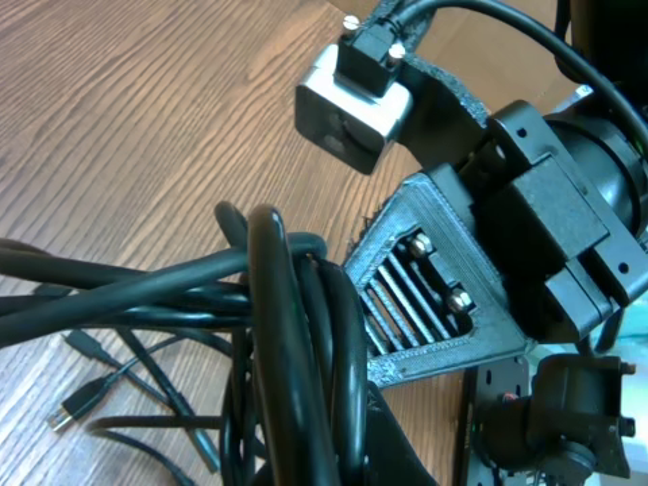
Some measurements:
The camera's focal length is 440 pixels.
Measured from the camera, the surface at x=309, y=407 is 60 mm away.
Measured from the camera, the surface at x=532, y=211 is 117 mm away.
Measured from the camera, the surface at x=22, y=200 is 375 mm away.
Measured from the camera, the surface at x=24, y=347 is 329 mm away.
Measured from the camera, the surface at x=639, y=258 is 111 mm away.
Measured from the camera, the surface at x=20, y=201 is 374 mm away.
